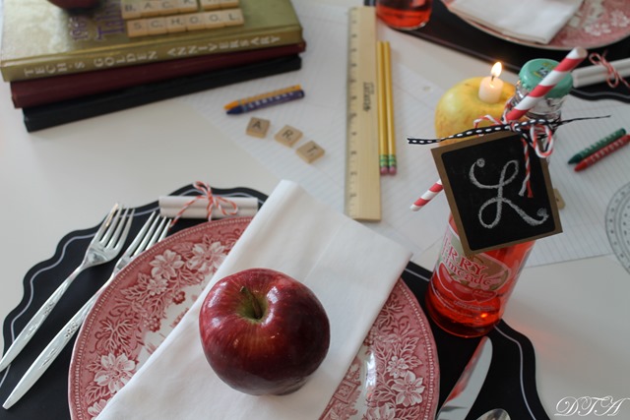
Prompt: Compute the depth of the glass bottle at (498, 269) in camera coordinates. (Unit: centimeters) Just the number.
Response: 59.7

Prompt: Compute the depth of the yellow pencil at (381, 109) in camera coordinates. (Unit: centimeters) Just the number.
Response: 80.0

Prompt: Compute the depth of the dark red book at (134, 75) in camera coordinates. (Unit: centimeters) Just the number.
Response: 79.4

